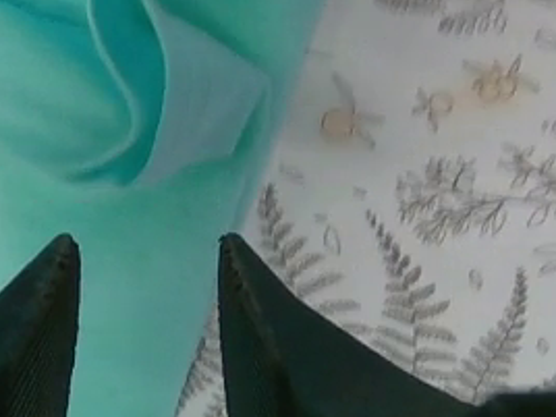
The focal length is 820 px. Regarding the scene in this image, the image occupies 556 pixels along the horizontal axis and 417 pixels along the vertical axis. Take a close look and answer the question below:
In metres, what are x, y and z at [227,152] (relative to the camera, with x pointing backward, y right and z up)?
(-0.205, -0.013, 0.014)

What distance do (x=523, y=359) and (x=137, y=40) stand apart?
142mm

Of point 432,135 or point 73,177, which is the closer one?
point 73,177

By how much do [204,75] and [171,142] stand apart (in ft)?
0.053

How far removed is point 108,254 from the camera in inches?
9.31

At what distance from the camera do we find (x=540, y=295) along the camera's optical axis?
0.236 meters

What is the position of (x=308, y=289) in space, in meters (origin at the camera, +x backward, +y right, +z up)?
(-0.245, 0.008, -0.023)

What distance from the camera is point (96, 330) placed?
0.247 m

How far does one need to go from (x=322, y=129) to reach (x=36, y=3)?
0.086 meters

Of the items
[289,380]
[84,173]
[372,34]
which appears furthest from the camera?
[372,34]

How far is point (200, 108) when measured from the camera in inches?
6.99

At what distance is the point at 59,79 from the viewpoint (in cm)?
19.6

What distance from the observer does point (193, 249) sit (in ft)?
0.778

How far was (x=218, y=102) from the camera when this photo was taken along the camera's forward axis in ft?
0.601

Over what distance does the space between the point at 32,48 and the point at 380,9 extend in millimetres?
92

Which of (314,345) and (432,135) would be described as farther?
(432,135)

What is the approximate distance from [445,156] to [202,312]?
3.25 inches

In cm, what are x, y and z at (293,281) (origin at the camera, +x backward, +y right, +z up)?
(-24.5, 0.4, -2.1)

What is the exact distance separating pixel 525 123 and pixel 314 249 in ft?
0.218

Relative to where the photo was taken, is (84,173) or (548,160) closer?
(84,173)

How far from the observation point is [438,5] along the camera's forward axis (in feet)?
0.711

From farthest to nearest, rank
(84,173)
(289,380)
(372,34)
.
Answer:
1. (372,34)
2. (84,173)
3. (289,380)

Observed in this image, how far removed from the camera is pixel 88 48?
199mm
